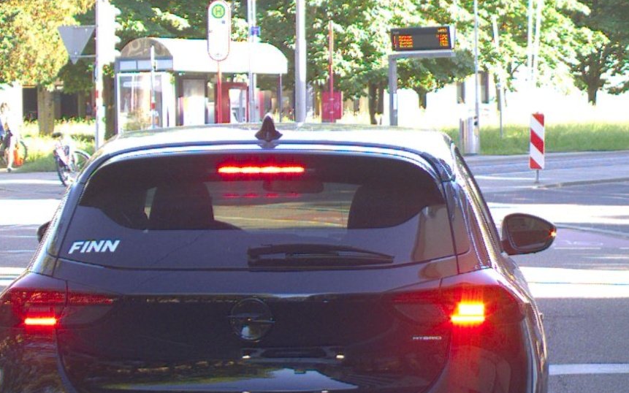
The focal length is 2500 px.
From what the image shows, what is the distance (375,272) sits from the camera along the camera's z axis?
707 cm

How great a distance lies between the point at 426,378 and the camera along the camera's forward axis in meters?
6.97

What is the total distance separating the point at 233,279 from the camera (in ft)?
23.0

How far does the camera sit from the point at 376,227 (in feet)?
23.3

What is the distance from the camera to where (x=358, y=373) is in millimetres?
7010

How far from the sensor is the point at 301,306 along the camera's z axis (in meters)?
6.97

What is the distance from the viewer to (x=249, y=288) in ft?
23.3

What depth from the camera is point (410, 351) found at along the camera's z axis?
6.99m
